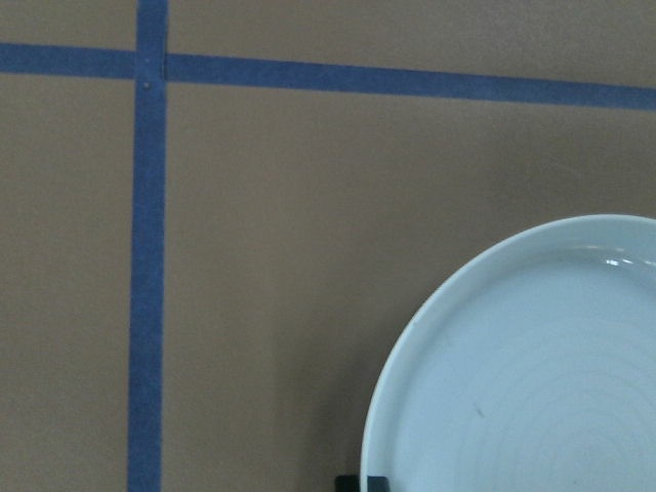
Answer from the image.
- So how far away from us is the point at (283,206) in this picture?
a. 278mm b. 174mm
- b.
- Camera-to-point at (381,24) range?
a. 187mm b. 35mm c. 107mm d. 61mm
- a.
- how far is it the point at (283,206) to the point at (413,310)
a. 96mm b. 62mm c. 39mm
- b.
